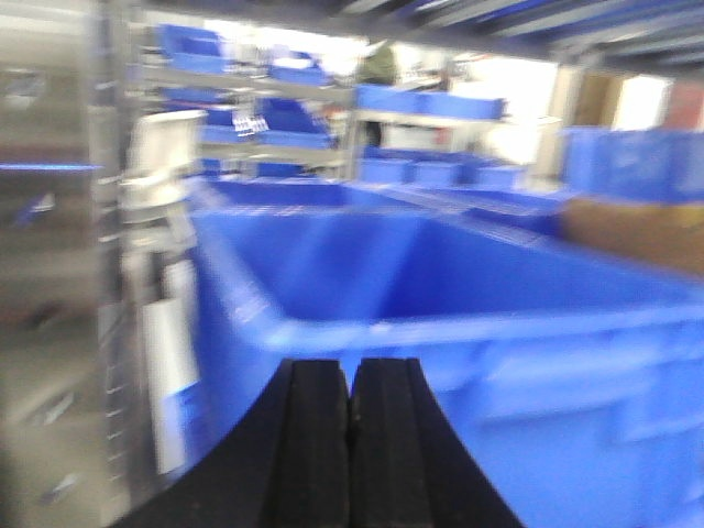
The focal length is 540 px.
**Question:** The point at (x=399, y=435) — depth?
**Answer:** 8.8 cm from the camera.

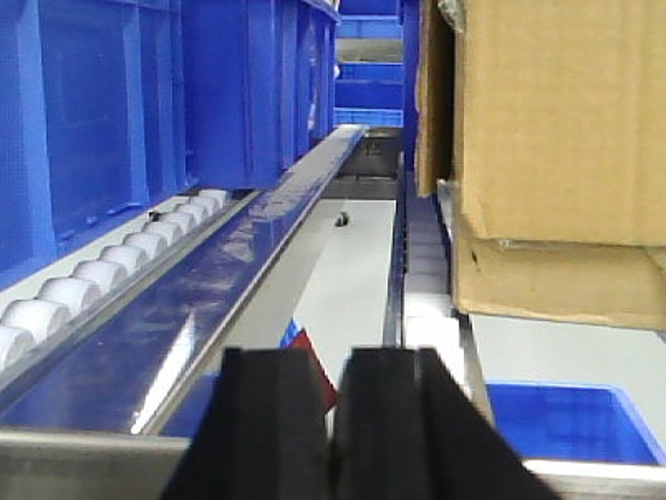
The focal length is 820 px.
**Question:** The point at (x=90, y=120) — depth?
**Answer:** 45.0 cm from the camera.

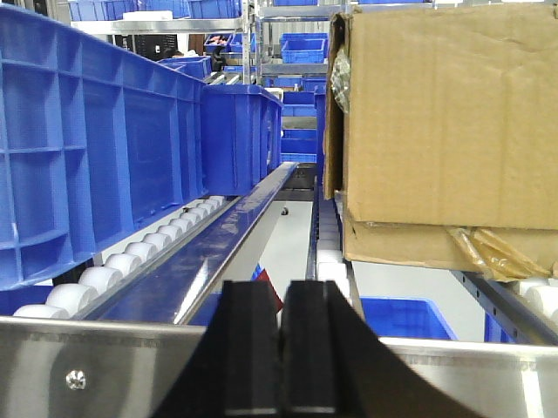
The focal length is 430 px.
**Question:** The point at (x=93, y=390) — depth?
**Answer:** 18.6 cm from the camera.

